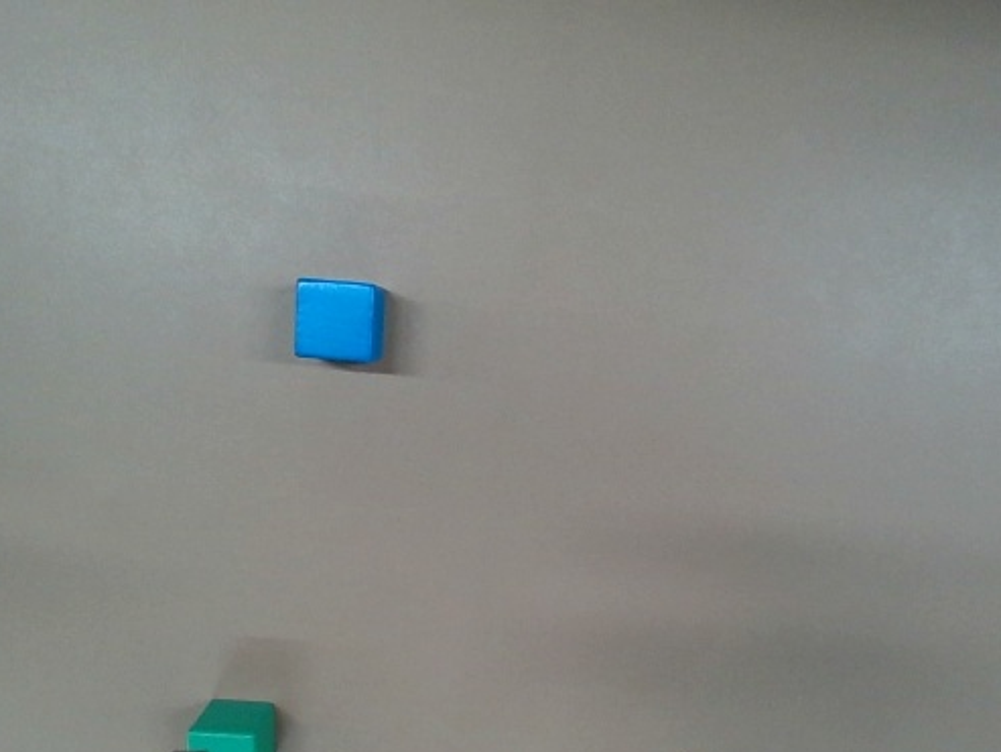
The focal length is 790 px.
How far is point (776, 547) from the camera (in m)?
0.58
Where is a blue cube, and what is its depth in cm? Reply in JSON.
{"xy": [338, 320], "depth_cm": 49.9}
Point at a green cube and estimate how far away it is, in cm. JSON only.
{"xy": [232, 742], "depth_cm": 56.1}
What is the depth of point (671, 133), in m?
0.52
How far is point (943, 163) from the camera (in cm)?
52.6
